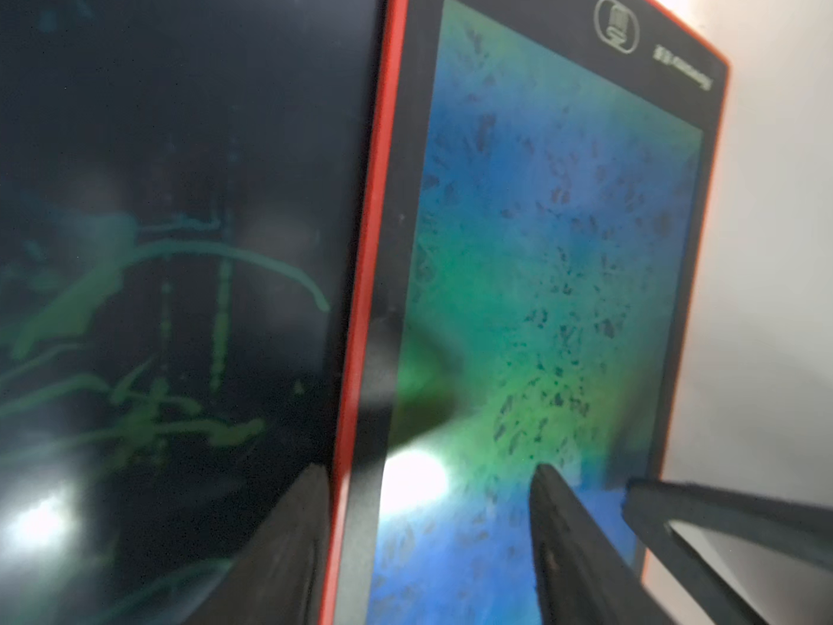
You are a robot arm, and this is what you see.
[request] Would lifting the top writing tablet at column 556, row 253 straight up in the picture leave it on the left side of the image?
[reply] no
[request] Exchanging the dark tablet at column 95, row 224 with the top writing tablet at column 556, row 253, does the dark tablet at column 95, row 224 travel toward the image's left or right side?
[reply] right
